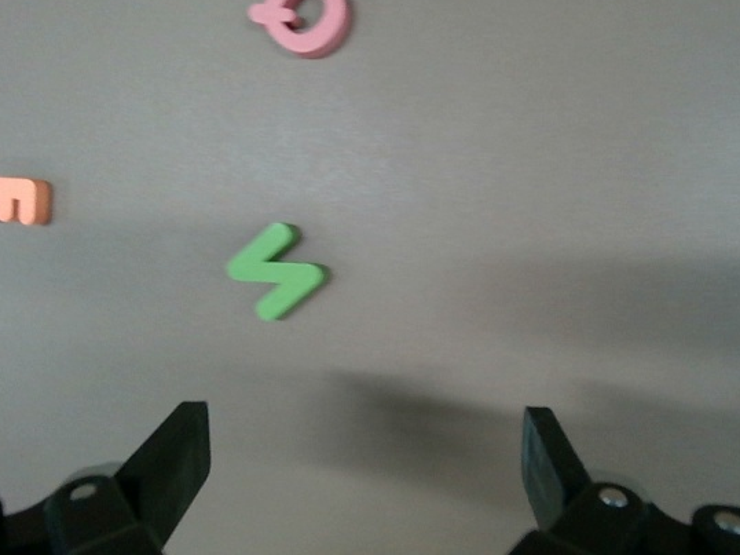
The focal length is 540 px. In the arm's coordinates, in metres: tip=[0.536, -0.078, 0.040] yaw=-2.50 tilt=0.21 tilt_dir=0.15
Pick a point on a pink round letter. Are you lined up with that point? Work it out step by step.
Pink round letter: pixel (275, 14)
Going straight down, the gripper lands at: (397, 389)
Error right in the picture ≈ -0.043 m
Error up in the picture ≈ 0.150 m
Picture right, in the arm's axes = (cos(yaw), sin(yaw)) = (cos(-2.50), sin(-2.50)) = (-0.801, -0.598)
Picture up, in the arm's axes = (-sin(yaw), cos(yaw)) = (0.598, -0.801)
Move = error right * picture right + error up * picture up = -0.043 * (-0.801, -0.598) + 0.150 * (0.598, -0.801) = (0.124, -0.094) m
Target = tip + move = (0.536, -0.078) + (0.124, -0.094) = (0.660, -0.172) m
Distance to move = sqrt(0.124^2 + (-0.094)^2) = 0.156 m
Lined up (within 0.02 m)? 0.156 >= 0.02, so no
